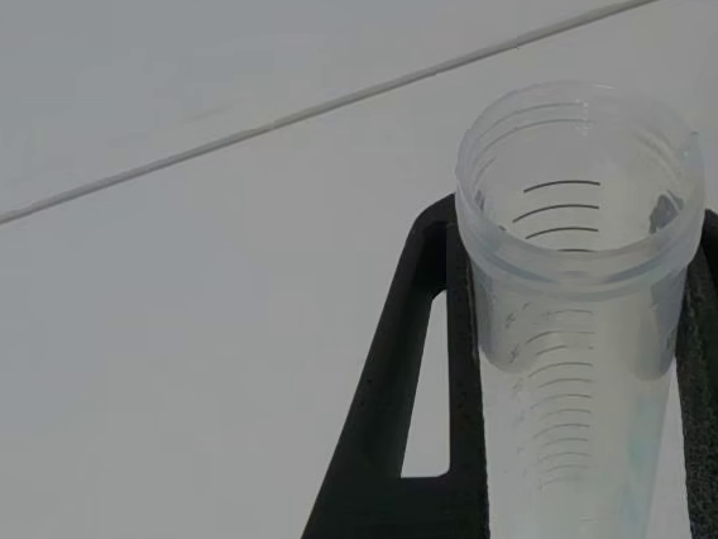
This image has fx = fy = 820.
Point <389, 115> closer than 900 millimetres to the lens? yes
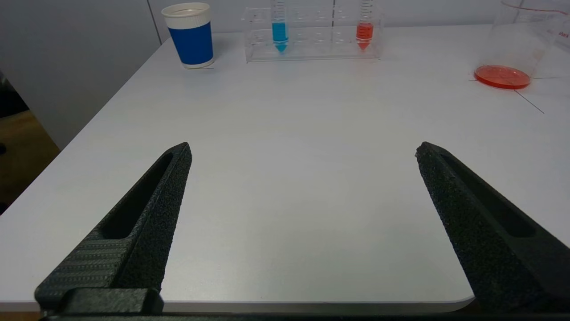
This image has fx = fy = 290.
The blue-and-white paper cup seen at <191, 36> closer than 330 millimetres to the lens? no
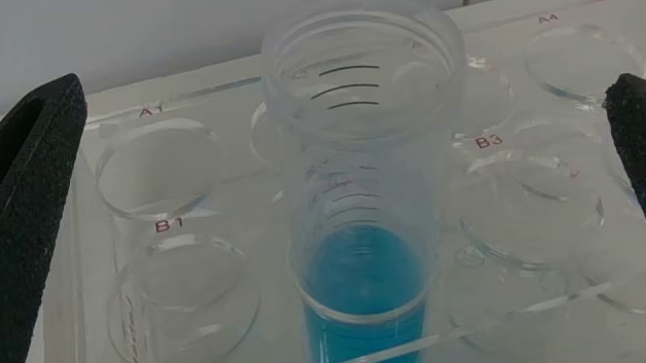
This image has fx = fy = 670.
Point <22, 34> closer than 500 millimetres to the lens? yes
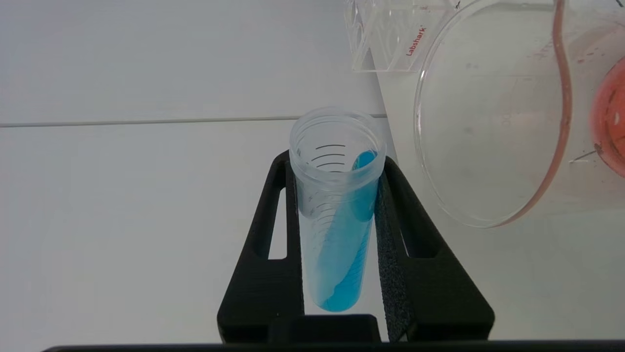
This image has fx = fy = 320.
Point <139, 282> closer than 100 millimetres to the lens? no
